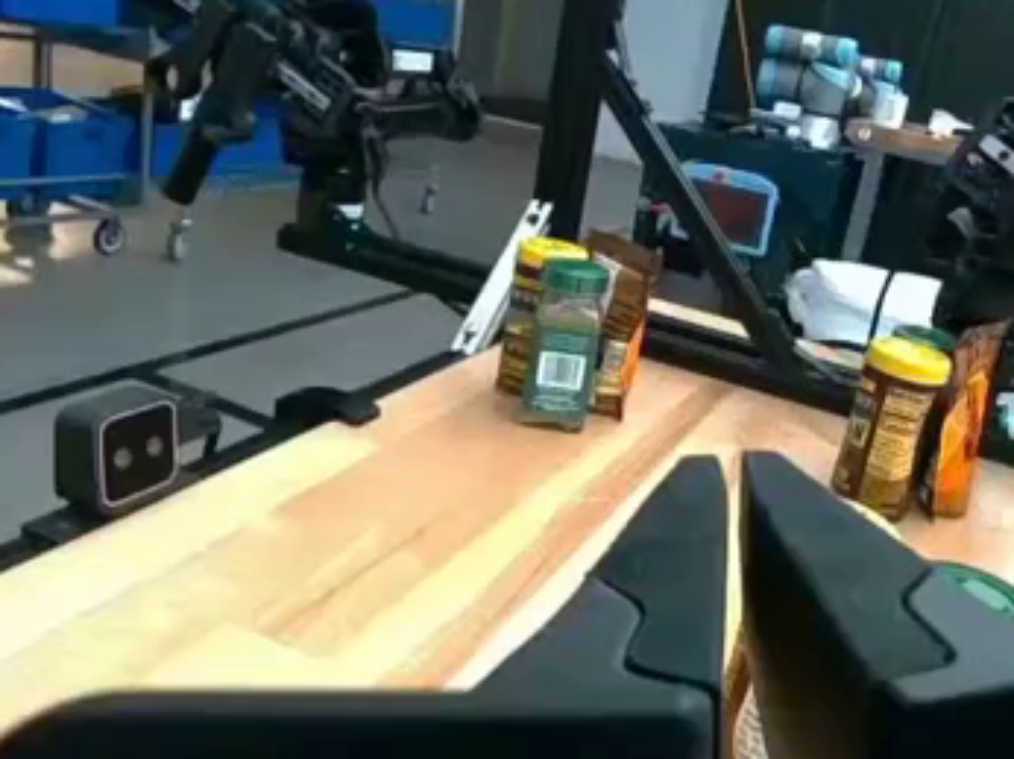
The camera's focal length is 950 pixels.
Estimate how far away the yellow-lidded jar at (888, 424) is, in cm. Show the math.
Real size ≈ 4.2 cm
Opposite edges: (851, 412), (920, 435)
Apparent size = √((920 − 851)² + (435 − 412)²) = 73 px
Depth = focal length × real size / apparent size = 950 × 4.2 / 73 = 54.7 cm
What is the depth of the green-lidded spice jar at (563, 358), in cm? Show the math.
Real size ≈ 10.7 cm
Opposite edges: (552, 424), (580, 262)
Apparent size = √((580 − 552)² + (424 − 262)²) = 164 px
Depth = focal length × real size / apparent size = 950 × 10.7 / 164 = 62.0 cm
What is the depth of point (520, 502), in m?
0.523
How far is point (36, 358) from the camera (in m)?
2.602
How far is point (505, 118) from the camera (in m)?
4.926
